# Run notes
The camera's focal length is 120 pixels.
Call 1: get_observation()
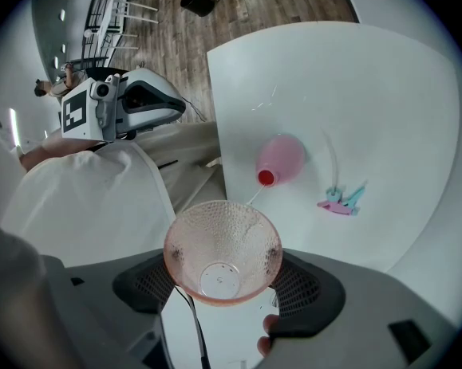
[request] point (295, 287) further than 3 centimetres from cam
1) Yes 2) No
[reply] 1)
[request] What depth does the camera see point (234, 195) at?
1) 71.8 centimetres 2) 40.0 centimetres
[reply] 2)
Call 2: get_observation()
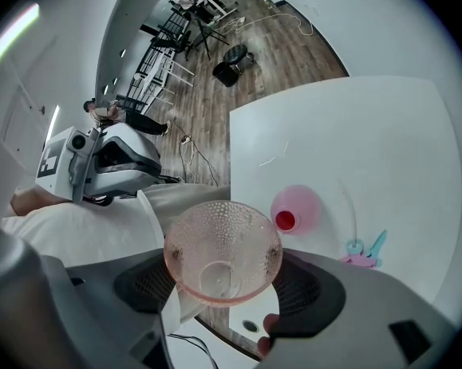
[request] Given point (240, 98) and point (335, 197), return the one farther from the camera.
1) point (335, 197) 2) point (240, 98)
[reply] 2)
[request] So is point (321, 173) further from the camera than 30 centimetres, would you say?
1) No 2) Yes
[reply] 1)
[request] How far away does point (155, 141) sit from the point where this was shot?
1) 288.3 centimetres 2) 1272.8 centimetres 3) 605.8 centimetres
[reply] 1)
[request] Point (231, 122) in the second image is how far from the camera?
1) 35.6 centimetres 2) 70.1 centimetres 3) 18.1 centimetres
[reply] 1)
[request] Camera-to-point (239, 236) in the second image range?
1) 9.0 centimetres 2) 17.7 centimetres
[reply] 1)
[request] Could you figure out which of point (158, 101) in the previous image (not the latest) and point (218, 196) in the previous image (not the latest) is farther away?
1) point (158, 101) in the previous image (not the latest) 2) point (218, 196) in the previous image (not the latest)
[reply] 2)
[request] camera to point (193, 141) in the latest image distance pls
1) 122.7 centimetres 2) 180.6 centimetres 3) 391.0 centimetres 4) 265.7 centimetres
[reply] 2)
